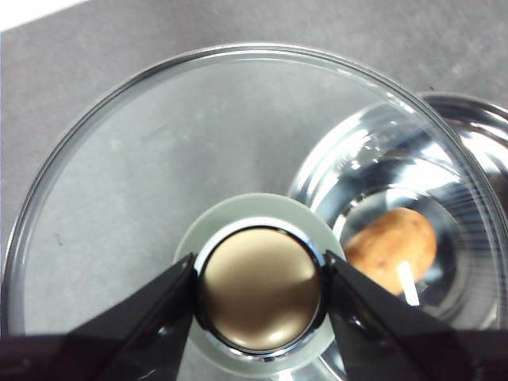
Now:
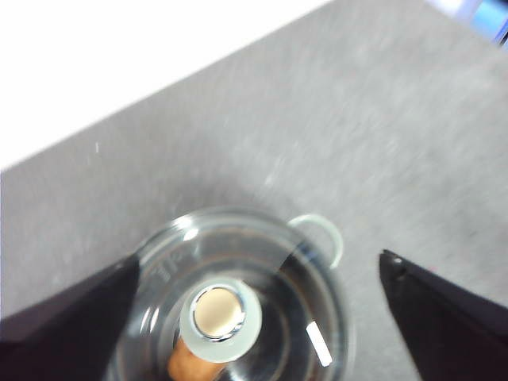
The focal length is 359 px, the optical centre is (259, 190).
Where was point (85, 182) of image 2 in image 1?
[211, 31]
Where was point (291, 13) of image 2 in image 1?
out of view
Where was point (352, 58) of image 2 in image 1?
out of view
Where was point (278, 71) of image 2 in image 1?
out of view
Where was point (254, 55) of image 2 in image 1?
out of view
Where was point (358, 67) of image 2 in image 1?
out of view
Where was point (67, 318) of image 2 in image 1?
on the gripper
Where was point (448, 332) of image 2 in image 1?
on the gripper
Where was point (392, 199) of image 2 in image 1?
out of view
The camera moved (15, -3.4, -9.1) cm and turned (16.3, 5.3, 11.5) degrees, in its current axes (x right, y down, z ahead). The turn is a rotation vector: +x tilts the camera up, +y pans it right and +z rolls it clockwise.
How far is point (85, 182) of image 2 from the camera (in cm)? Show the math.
In image 1: (211, 31)
Lens distortion: small
Corrected for the turn = (211, 31) rotated by (-16.3, -5.3, -11.5) degrees = (162, 155)
Parallax in x = 162 - 85 = 77 px
Pixels from centre = 162 - 259 = -97 px
Depth = (focal length * move right - pixels from centre * move ahead) / parallax = (359 * 15 - (-97) * (-9.1)) / 77 = (5385 - 882.7) / 77 = 4502.3 / 77 = 58.5 cm
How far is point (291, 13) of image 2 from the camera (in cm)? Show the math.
In image 1: out of view, so can't triangulate
Depth by eye ≈ 76.5 cm
